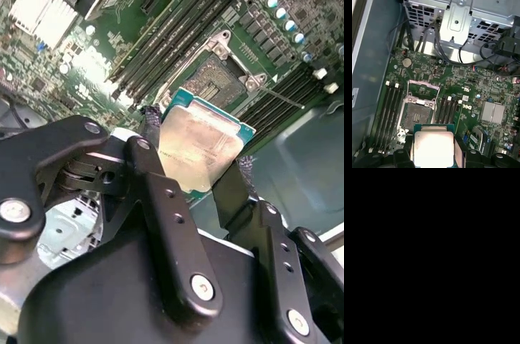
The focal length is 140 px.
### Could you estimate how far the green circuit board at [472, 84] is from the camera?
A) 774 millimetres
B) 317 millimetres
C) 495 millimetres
B

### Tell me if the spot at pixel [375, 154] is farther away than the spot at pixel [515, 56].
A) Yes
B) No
B

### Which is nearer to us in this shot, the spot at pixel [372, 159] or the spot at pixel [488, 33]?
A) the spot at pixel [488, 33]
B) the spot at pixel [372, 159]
B

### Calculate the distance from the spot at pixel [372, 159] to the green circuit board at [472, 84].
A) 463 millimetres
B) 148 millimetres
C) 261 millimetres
C

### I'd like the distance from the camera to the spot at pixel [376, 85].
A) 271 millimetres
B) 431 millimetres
A

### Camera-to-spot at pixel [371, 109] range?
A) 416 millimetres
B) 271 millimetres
B

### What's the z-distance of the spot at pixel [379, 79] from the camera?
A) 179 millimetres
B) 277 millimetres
B

